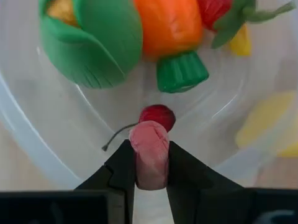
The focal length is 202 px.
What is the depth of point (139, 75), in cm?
17.3
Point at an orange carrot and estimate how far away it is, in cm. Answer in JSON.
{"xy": [168, 28], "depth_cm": 11.9}
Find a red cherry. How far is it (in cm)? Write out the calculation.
Location: (157, 116)
Edge pixels: (142, 111), (175, 121)
Size in pixels = √((175 - 142)² + (121 - 111)²) = 34 px
Actual size ≈ 2.8 cm
Depth = focal length · actual size / size in pixels = 202 · 2.8 / 34 = 16.6 cm
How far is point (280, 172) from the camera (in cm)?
19.1
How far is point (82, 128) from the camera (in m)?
0.182
